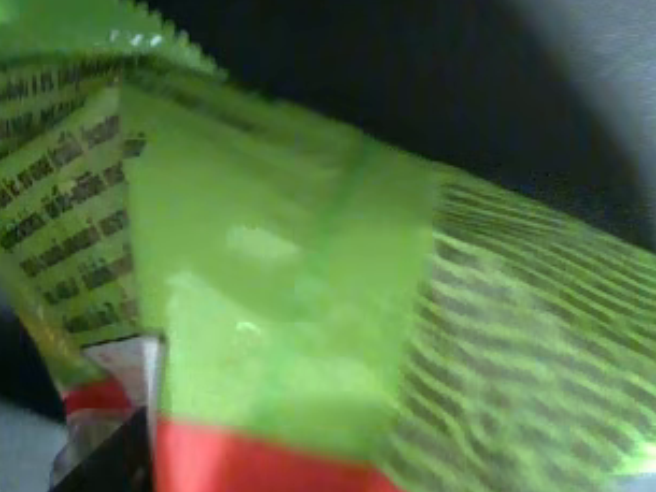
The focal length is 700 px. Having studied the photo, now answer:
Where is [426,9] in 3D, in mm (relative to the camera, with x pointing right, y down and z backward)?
(18, -42, -123)

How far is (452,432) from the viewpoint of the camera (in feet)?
0.220

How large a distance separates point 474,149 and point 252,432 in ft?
0.259

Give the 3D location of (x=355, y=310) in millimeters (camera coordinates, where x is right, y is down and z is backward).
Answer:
(3, 6, -71)

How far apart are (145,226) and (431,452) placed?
0.037 m

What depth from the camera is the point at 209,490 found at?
6.6 cm

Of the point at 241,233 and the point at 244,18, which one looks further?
the point at 244,18

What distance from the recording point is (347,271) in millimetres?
73

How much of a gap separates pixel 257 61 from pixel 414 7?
30 millimetres

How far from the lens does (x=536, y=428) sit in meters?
0.067

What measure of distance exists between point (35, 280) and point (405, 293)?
61 mm

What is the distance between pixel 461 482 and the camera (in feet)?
0.215

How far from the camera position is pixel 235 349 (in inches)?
2.71

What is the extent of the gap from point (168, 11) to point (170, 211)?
0.061 meters

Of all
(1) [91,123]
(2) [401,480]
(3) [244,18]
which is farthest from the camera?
(3) [244,18]

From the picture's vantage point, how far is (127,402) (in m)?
0.100

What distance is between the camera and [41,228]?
102mm

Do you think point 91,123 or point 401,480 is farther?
point 91,123

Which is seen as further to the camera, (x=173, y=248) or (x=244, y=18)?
(x=244, y=18)

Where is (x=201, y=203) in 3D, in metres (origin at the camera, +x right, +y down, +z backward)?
(-0.014, -0.005, -0.076)

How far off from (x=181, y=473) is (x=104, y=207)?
0.147 ft

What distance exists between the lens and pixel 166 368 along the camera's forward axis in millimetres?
69

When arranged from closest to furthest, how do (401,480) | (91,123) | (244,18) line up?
(401,480), (91,123), (244,18)
